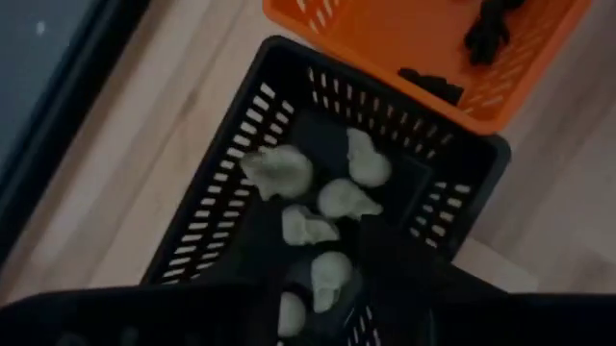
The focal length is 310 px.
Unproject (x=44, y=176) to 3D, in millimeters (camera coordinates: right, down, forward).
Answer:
(-190, 0, 221)

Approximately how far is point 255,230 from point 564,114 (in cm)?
18.1

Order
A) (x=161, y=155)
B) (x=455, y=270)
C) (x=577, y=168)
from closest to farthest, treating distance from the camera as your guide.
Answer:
(x=455, y=270) → (x=577, y=168) → (x=161, y=155)

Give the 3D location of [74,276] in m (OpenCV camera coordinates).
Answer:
(-0.166, 0.071, 0.216)

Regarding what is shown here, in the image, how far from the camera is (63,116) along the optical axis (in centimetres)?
21.0

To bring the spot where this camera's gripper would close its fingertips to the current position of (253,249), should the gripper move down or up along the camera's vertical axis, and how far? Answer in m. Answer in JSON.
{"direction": "down", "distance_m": 0.025}

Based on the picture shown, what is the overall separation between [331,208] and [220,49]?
12.8 centimetres

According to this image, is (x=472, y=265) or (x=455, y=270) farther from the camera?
(x=472, y=265)

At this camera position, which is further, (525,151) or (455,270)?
(525,151)

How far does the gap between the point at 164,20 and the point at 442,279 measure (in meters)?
0.235

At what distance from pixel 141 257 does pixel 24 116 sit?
139mm

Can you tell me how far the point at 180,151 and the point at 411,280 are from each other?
180 millimetres

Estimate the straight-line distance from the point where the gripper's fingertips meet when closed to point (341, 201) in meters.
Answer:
0.054

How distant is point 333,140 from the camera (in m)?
0.183

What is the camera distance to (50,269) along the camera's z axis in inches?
8.67

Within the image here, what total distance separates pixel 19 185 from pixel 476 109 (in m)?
0.288

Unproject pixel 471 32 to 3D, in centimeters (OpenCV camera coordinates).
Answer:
(8.8, -7.8, 16.8)

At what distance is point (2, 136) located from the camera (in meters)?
0.234

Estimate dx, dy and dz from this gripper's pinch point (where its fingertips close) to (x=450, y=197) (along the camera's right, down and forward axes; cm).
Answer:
(5.3, -0.9, 3.0)

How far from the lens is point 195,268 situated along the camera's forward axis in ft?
0.566

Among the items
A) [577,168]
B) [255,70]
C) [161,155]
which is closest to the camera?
[255,70]

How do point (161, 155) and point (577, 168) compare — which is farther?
point (161, 155)

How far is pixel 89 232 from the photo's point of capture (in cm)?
21.6

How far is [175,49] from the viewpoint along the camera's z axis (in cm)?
21.0

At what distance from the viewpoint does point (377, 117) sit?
15.5 cm

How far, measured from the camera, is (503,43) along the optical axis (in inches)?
6.50

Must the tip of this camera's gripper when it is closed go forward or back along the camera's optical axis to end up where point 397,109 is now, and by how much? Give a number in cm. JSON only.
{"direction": "forward", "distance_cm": 2.5}
